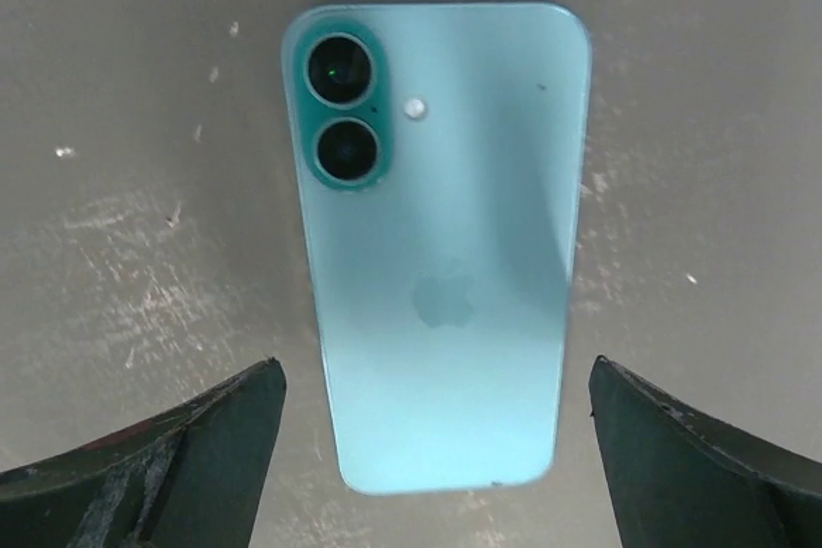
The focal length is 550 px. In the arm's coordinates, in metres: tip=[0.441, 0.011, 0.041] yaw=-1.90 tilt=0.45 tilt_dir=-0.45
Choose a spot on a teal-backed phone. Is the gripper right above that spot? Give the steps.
Teal-backed phone: at (440, 257)
Going straight down, the gripper lands at: (434, 342)
Error right in the image ~ 0.001 m
Error up in the image ~ 0.027 m
Image right, in the arm's axes = (cos(yaw), sin(yaw)) = (cos(-1.90), sin(-1.90)) = (-0.323, -0.946)
Image up, in the arm's axes = (-sin(yaw), cos(yaw)) = (0.946, -0.323)
Move = error right * image right + error up * image up = 0.001 * (-0.323, -0.946) + 0.027 * (0.946, -0.323) = (0.025, -0.010) m
New position = tip + move = (0.441, 0.011) + (0.025, -0.010) = (0.466, 0.001) m
Length of the move = sqrt(0.025**2 + (-0.010)**2) = 0.027 m
Lined up (within 0.02 m)? 0.027 >= 0.02, so no
